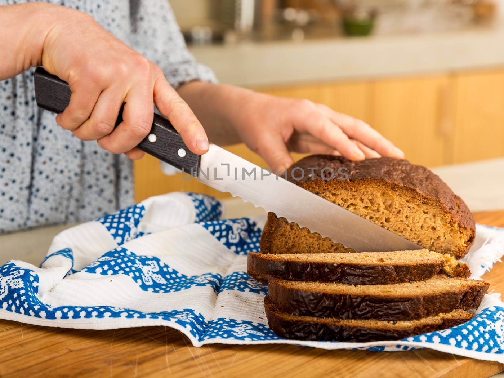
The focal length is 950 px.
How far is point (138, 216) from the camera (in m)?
0.761
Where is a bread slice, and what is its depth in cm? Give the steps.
Pixel: (355, 266)
Endpoints: (248, 266), (467, 266)
Apparent size = 467 - 248 = 219 px
Physical size ~ 15.4 cm
Distance from the camera = focal length * physical size / apparent size = 950 * 15.4 / 219 = 66.8 cm
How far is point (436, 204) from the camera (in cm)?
71.5
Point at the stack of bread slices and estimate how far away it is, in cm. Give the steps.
Pixel: (365, 294)
Endpoints: (268, 294), (482, 294)
Apparent size = 482 - 268 = 214 px
Physical size ~ 14.4 cm
Distance from the camera = focal length * physical size / apparent size = 950 * 14.4 / 214 = 63.9 cm
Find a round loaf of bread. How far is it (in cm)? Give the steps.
Pixel: (377, 203)
Endpoints: (269, 213), (468, 210)
Apparent size = sqrt((468 - 269)**2 + (213 - 210)**2) = 199 px
Physical size ~ 15.4 cm
Distance from the camera = focal length * physical size / apparent size = 950 * 15.4 / 199 = 73.5 cm
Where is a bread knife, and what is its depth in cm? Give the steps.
Pixel: (244, 180)
Endpoints: (34, 79), (420, 246)
Apparent size = sqrt((420 - 34)**2 + (246 - 79)**2) = 421 px
Physical size ~ 30.8 cm
Distance from the camera = focal length * physical size / apparent size = 950 * 30.8 / 421 = 69.5 cm
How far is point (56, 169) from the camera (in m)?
0.844
